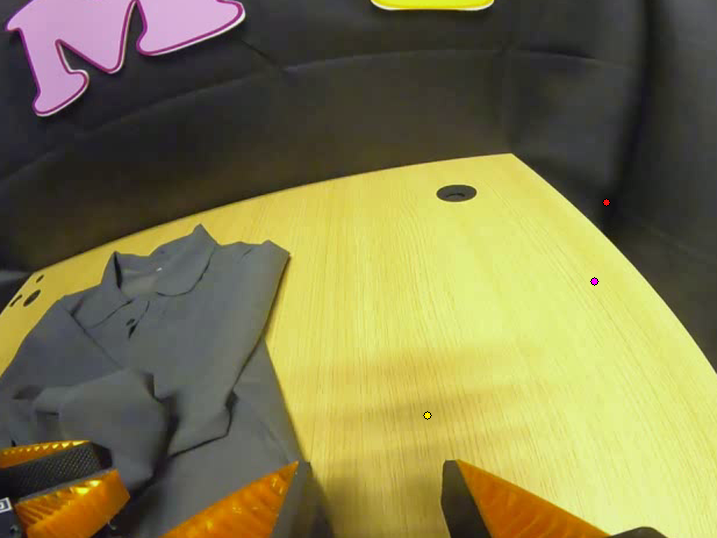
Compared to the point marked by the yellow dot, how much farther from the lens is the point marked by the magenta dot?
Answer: 6.8 cm
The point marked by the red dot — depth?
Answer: 55.0 cm
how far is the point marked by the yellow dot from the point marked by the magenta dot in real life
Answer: 20.7 cm
